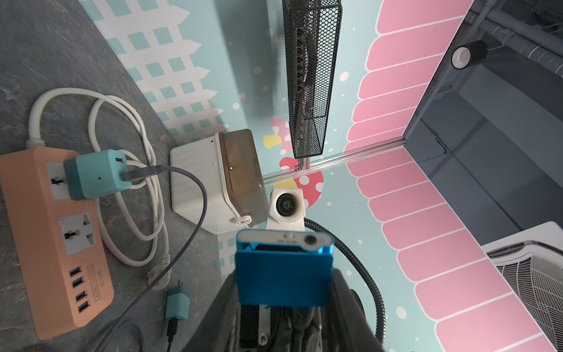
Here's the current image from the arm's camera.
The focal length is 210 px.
[request] Camera-to-spot at <241, 160> range?
a. 31 cm
b. 50 cm
c. 19 cm
d. 11 cm
[reply] b.
[request] Please tell me the depth of the spot at <318, 344> as seen from the camera.
a. 10 cm
b. 6 cm
[reply] a.
[request] Out of the spot at <97, 246> and the spot at <137, 292>, which one is the farther away?
a. the spot at <137, 292>
b. the spot at <97, 246>
[reply] a.
[request] camera to the spot at <100, 4> distance pls
a. 17 cm
b. 36 cm
c. 76 cm
[reply] b.
[request] I'd like the distance from the camera to the spot at <467, 329>.
a. 29 cm
b. 63 cm
[reply] b.
